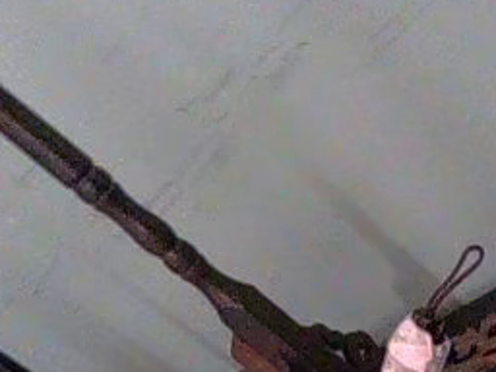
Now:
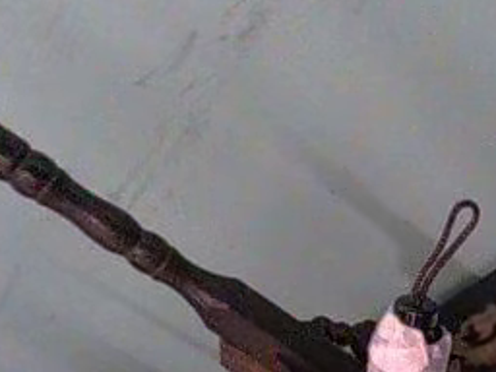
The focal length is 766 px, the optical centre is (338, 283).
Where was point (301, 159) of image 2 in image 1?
[314, 187]
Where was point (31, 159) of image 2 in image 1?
[94, 174]
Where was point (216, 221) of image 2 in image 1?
[234, 235]
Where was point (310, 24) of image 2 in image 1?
[331, 73]
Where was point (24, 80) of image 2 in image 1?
[79, 99]
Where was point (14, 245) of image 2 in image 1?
[52, 240]
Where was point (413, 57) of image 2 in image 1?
[417, 107]
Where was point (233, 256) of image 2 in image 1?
[246, 267]
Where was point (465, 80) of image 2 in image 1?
[461, 131]
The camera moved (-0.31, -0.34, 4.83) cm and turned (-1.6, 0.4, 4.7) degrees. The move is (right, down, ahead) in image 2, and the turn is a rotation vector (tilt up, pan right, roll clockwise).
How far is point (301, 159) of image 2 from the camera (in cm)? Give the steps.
Match in image 1: (314, 187)
Lens distortion: small
Corrected for the turn = (314, 187) rotated by (1.6, -0.4, -4.7) degrees = (300, 168)
Parallax in y = 168 - 159 = 9 px, too small to triangulate
Estimated depth ≈ 35.9 cm
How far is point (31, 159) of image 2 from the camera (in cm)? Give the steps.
Match in image 1: (94, 174)
Lens distortion: small
Corrected for the turn = (94, 174) rotated by (1.6, -0.4, -4.7) degrees = (78, 173)
Parallax in x = 78 - 31 = 47 px
Pixels from centre = 78 - 338 = -260 px
Depth = (focal length · move right - pixels from centre · move ahead) / parallax = (766 · (-0.31) - (-260) · 4.83) / 47 = (-237.46 - (-1255.8)) / 47 = 1018.34 / 47 = 21.7 cm
